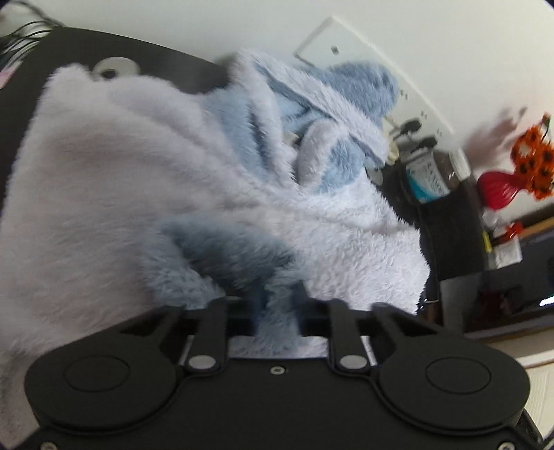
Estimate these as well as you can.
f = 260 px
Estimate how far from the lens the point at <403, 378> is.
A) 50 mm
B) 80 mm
A
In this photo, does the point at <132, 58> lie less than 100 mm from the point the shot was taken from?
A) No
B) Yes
A
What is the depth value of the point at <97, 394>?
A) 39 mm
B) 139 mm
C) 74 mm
A
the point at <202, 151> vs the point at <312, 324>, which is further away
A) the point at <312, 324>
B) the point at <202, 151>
B
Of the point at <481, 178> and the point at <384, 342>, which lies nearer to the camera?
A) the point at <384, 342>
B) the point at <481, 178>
A
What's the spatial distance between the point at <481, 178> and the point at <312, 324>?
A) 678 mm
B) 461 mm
A
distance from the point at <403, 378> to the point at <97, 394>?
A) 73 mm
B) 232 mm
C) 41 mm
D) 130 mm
A
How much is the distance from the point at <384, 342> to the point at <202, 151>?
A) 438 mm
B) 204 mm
B
